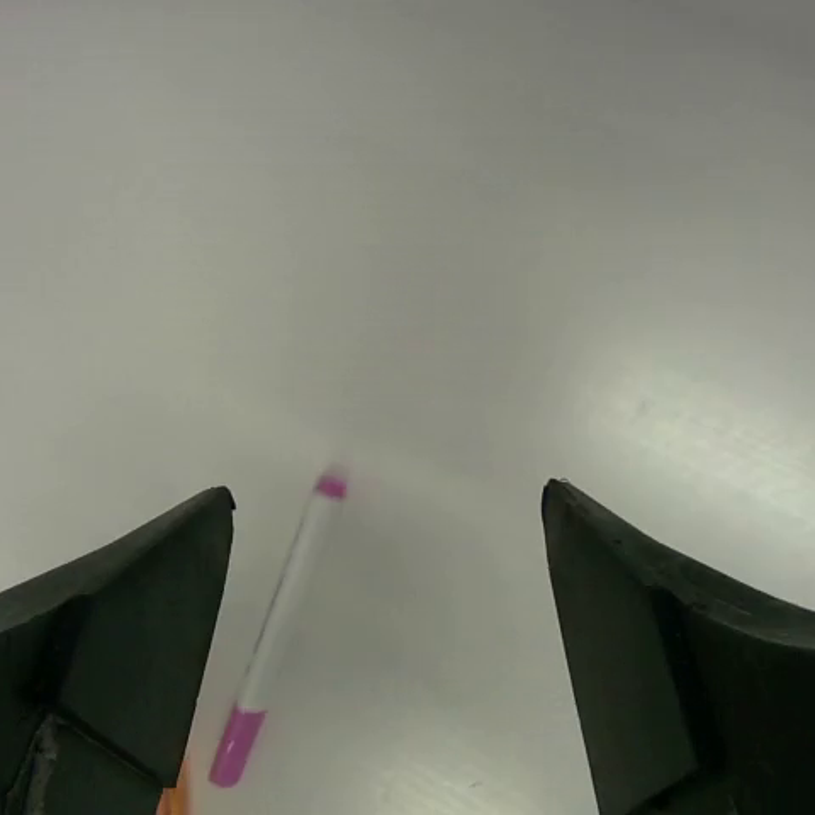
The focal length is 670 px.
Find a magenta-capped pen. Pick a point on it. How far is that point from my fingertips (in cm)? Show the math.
Where the fingertips would meet: pixel (387, 499), depth ≈ 14.9 cm
Magenta-capped pen: pixel (330, 491), depth ≈ 26.5 cm
Ahead = object depth - fingertip depth = 26.5 - 14.9 = 11.6 cm
Right of the fingertips ≈ -2.7 cm
Down from the fingertips ≈ 1.2 cm
Total distance = sqrt(ahead^2 + right^2 + down^2) = sqrt(11.6^2 + (-2.7)^2 + 1.2^2) = 12.0 cm
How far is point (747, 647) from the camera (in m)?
0.061
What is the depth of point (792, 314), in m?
0.253
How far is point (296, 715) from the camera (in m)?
0.257
